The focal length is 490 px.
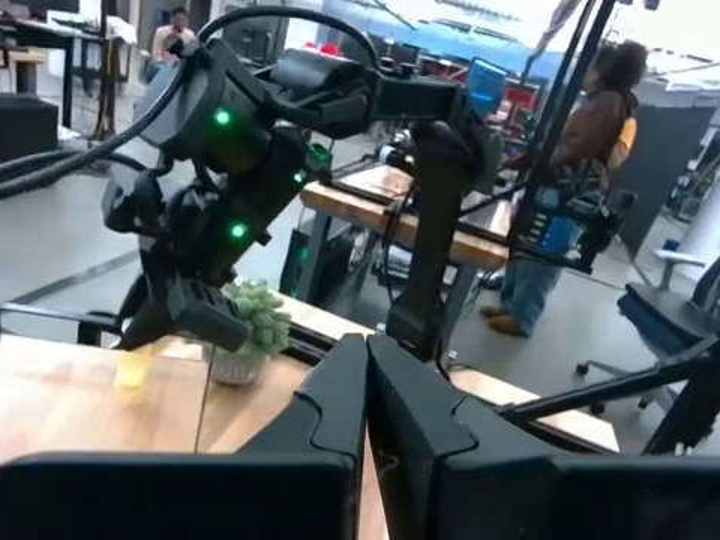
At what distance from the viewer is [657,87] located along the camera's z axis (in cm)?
440.1

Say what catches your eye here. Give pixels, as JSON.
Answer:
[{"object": "person", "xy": [602, 126]}]

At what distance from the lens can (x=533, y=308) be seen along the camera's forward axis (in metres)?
3.017

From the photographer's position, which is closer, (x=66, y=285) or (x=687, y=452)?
(x=687, y=452)

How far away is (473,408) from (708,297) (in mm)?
2970

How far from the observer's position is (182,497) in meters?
0.033

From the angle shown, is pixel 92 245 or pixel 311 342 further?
pixel 92 245

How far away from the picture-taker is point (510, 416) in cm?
72.4

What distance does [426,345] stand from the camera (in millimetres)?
718

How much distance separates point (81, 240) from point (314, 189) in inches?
65.49

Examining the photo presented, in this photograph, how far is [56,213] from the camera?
286.6 cm

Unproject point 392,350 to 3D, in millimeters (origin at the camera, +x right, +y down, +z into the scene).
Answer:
(6, 15, 94)

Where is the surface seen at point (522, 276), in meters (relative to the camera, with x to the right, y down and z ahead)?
(0.969, 0.041, 2.973)

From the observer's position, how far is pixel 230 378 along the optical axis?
0.667 metres

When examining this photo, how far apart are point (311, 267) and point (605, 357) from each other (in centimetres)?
206.6

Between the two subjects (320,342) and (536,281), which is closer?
(320,342)

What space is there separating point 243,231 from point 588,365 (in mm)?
2897

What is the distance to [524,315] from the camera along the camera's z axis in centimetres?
303.0
